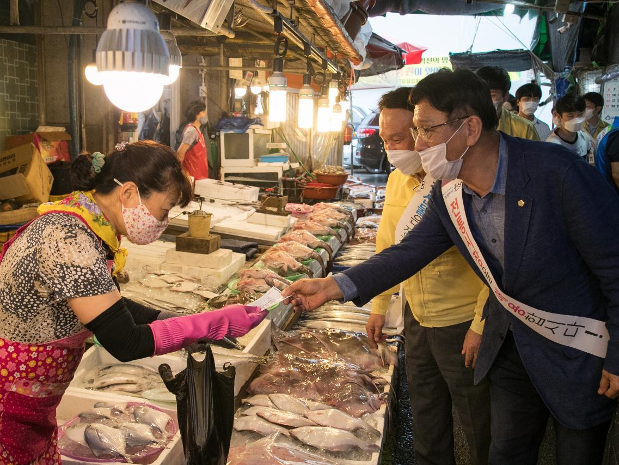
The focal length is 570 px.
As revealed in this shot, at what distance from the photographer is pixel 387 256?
10.00 feet

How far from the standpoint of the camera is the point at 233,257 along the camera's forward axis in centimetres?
534

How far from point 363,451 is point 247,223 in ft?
13.8

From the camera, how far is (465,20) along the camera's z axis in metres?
18.4

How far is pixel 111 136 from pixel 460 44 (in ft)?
44.7

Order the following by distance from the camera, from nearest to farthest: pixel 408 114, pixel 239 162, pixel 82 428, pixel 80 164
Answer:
pixel 80 164 < pixel 82 428 < pixel 408 114 < pixel 239 162

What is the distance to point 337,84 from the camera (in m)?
10.1

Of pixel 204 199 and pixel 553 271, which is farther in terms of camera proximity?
pixel 204 199

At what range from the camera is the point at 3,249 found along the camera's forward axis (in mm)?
2057

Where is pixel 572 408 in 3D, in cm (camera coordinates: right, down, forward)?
(109, 72, 240)

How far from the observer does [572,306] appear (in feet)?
7.72

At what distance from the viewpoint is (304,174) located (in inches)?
464

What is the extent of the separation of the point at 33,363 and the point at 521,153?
6.65ft

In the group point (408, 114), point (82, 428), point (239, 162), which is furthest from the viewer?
point (239, 162)

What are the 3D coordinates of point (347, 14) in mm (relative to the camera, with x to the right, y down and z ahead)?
(461, -2638, 6978)

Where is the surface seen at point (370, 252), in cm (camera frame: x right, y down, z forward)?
(72, 24, 681)

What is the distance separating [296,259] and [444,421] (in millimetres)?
2313

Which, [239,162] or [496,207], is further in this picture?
[239,162]

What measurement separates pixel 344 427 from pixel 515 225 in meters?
1.39

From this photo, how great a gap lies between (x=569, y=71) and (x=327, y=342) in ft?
41.9

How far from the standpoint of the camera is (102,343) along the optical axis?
1966 mm

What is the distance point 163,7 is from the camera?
3.51 meters

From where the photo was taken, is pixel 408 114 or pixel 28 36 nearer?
pixel 408 114
